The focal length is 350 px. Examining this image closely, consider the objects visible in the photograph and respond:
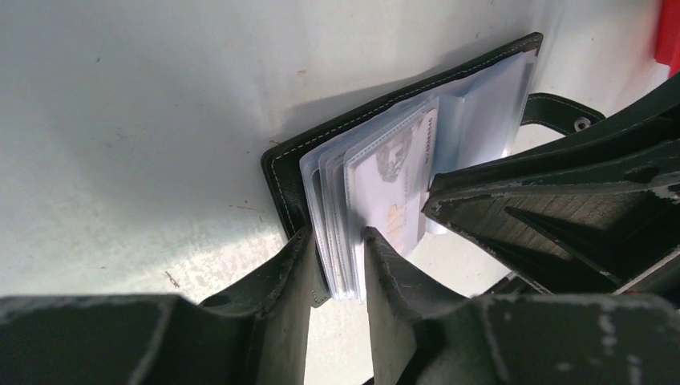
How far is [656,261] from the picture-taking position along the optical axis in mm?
124

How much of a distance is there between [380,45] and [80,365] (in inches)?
4.97

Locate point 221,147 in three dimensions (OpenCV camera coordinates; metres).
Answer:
(-0.039, -0.015, 0.113)

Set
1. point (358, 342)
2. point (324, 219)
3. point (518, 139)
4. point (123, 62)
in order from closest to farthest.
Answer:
point (123, 62)
point (324, 219)
point (518, 139)
point (358, 342)

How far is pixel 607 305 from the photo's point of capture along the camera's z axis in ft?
0.110

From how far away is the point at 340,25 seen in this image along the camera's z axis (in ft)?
0.375

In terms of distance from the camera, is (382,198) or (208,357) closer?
(208,357)

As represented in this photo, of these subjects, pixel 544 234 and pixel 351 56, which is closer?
pixel 351 56

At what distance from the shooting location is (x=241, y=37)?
9.8 cm

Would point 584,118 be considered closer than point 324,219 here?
No

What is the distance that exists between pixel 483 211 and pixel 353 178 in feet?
0.215

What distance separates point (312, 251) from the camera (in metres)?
0.135

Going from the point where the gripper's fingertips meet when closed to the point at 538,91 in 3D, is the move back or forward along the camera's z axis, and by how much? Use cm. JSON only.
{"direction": "forward", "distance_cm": 6.9}

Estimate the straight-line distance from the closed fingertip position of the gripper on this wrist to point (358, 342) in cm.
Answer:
15.2

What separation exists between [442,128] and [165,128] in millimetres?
115

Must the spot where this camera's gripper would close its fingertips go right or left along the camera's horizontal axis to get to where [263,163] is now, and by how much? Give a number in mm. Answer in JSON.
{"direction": "left", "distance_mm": 27}

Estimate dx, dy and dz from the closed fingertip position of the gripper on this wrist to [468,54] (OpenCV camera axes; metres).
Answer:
(0.061, -0.082, 0.010)

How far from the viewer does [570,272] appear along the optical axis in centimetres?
15.0

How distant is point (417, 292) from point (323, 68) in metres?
0.081

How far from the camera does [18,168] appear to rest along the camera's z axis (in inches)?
3.34

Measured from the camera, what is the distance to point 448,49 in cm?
15.0

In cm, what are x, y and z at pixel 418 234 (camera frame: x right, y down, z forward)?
(4.4, 2.3, 19.5)

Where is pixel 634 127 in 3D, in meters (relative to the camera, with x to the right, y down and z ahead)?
(0.117, -0.027, 0.137)

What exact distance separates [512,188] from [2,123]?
163mm

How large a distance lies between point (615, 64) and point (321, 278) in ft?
0.924

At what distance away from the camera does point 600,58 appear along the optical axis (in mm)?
244

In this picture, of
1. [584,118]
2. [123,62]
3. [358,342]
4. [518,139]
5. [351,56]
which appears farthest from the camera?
[358,342]
